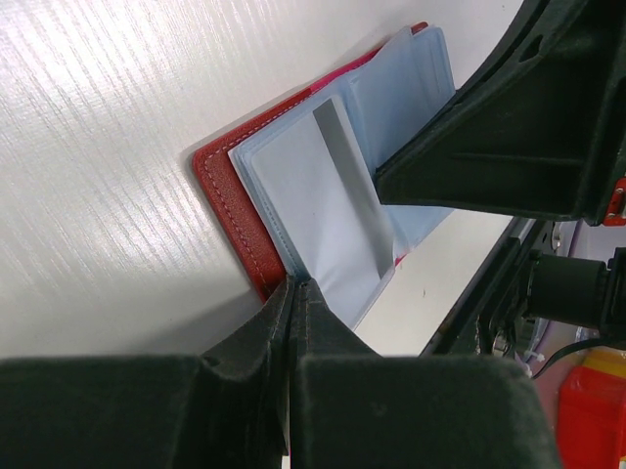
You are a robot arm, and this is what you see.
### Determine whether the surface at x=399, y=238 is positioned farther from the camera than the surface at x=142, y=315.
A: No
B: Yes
B

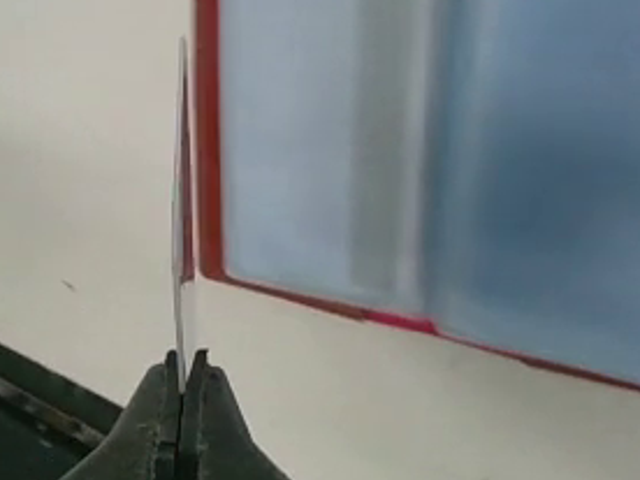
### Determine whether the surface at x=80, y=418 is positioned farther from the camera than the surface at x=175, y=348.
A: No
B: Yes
B

